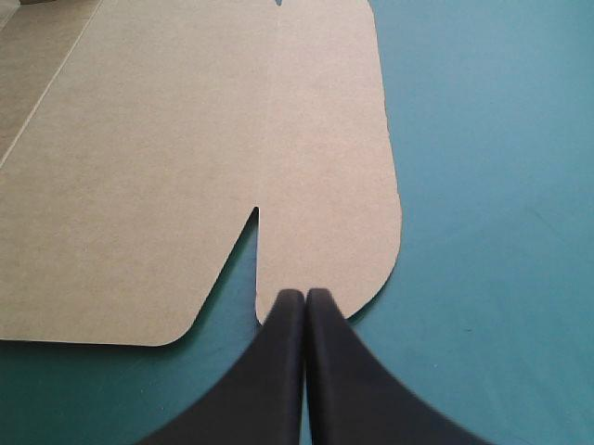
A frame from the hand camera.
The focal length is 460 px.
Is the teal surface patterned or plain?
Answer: The teal surface looks mostly plain, with no bold pattern.
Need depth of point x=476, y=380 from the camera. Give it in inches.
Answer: 9.8
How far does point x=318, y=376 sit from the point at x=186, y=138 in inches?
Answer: 11.6
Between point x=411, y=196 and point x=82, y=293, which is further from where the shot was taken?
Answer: point x=411, y=196
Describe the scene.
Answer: A flat, light brown sheet that looks like cardboard lies on a teal surface. It has rounded corners and a pointed notch cut into its near edge. Dark gripper fingers reach in from the bottom of the view.
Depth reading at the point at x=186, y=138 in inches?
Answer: 13.9
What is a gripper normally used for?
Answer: Grasping and moving objects.
